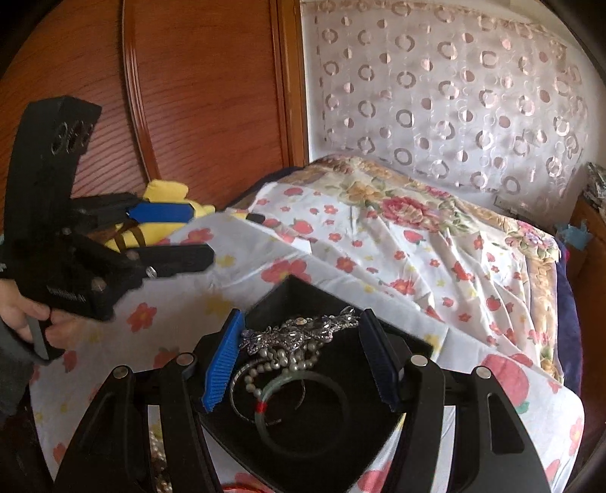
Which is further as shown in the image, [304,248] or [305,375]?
[304,248]

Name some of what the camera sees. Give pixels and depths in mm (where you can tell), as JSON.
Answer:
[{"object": "black jewelry box", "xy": [379, 413]}, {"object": "purple-silver ornate hairpin", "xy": [303, 330], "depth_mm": 115}, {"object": "pearl necklace", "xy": [284, 360]}, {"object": "green jade bangle", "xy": [299, 383]}]

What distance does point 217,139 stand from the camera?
80.3cm

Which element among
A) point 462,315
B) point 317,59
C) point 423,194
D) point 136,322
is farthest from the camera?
point 317,59

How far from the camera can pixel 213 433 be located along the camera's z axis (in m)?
0.100

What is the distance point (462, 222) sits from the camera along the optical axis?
77.0 cm

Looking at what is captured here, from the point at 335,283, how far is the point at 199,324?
0.152 m

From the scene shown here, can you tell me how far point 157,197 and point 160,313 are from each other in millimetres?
407

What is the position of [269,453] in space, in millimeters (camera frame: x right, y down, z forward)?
(-24, 141, 121)

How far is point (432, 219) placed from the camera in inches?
31.74

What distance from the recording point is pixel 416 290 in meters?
0.535

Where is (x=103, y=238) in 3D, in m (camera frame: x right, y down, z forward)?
(-0.522, -0.045, 0.445)

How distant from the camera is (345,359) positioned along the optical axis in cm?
17.5

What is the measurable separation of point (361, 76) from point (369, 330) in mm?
1981

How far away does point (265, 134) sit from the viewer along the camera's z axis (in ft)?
3.239

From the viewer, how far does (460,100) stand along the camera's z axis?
1061 mm

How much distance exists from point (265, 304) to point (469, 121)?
1.815m
